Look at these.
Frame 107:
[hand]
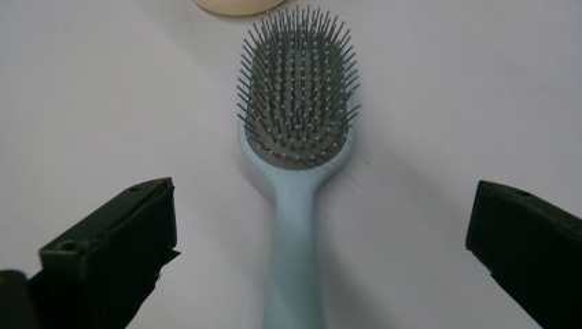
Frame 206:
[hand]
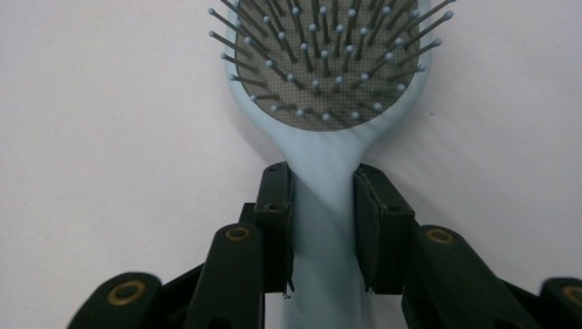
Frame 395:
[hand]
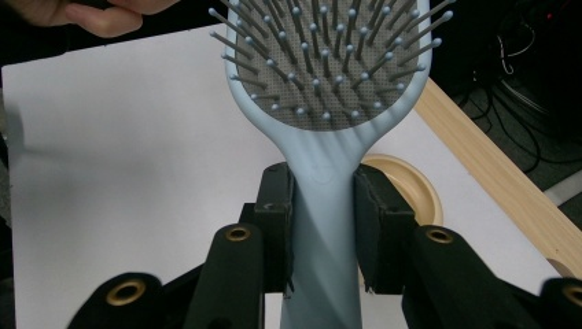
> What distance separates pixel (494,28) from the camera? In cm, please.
111.9 cm.
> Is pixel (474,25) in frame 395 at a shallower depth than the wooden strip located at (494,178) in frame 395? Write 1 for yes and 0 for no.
0
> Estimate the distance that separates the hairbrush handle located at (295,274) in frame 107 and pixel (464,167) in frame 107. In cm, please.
12.5 cm.
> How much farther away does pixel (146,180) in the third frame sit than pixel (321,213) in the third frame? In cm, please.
25.4 cm.
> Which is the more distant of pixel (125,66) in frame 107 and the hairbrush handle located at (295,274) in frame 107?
Pixel (125,66) in frame 107.
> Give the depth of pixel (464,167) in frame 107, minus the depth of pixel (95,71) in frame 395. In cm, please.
-23.0 cm.
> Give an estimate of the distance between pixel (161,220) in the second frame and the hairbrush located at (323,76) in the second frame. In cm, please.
8.4 cm.
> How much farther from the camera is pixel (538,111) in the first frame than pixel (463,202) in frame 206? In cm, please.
9.5 cm.
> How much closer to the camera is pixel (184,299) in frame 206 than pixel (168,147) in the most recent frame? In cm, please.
30.2 cm.
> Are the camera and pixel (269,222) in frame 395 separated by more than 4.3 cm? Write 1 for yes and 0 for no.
1
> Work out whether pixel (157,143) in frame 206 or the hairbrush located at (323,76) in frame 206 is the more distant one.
Pixel (157,143) in frame 206.
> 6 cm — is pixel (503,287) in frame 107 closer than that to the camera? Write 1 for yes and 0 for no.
0
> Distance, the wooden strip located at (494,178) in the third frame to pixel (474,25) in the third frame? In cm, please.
94.4 cm.
